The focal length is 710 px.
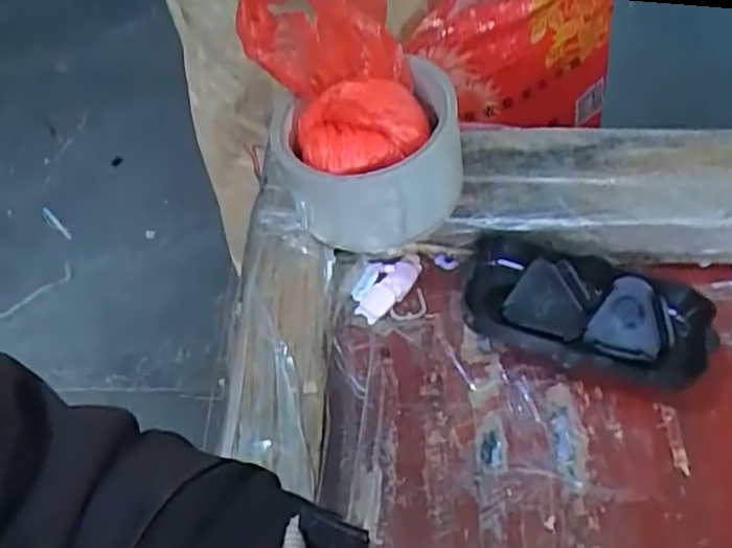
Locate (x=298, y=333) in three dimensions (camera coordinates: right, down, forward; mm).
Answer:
(-31, 27, 320)

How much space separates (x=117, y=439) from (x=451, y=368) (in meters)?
0.155

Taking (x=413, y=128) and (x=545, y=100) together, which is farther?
(x=545, y=100)

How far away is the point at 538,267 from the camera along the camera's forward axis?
0.334m

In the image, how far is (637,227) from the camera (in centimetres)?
34.0

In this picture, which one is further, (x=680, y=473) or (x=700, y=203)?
(x=700, y=203)

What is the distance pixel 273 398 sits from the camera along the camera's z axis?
0.997ft

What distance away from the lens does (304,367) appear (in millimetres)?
310

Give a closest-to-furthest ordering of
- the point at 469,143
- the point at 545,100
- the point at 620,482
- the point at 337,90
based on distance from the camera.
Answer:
the point at 620,482 → the point at 337,90 → the point at 469,143 → the point at 545,100

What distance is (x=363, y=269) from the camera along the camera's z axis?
1.166 ft

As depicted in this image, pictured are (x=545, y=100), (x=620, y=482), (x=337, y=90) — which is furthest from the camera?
(x=545, y=100)

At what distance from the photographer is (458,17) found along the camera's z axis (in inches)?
24.96

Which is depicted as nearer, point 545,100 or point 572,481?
point 572,481

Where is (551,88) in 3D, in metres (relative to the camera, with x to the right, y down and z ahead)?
(0.180, -0.180, 0.685)

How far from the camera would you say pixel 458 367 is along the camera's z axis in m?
0.327

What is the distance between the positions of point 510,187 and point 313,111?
4.16 inches

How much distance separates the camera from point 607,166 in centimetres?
36.3

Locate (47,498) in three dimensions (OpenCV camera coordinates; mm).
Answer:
(-92, 65, 205)

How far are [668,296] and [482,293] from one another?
8.4 cm

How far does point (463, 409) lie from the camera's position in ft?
1.036

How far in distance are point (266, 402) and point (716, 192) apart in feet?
0.791

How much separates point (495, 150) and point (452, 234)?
0.193 ft

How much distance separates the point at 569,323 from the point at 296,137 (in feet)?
0.515
